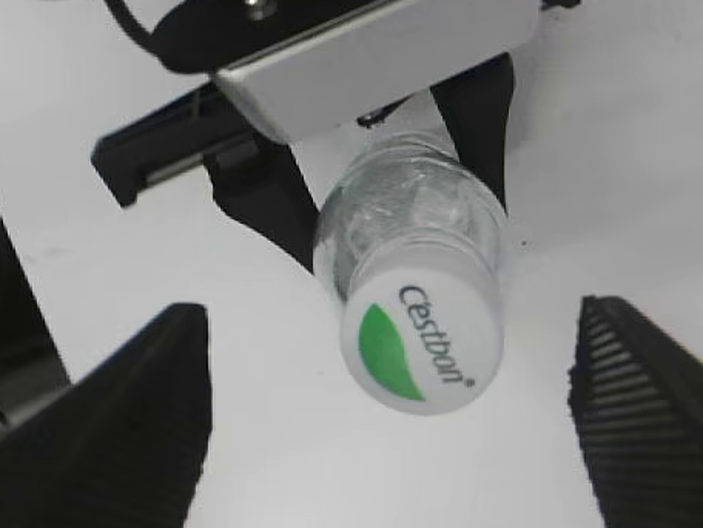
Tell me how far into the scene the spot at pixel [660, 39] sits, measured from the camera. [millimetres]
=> 293 mm
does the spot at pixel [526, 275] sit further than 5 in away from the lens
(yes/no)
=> yes
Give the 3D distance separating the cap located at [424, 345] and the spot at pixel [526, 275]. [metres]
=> 0.186 m
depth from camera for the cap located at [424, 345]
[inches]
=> 5.5 in
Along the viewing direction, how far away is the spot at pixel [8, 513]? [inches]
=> 2.8 in
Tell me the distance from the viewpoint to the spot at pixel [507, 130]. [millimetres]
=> 307 mm
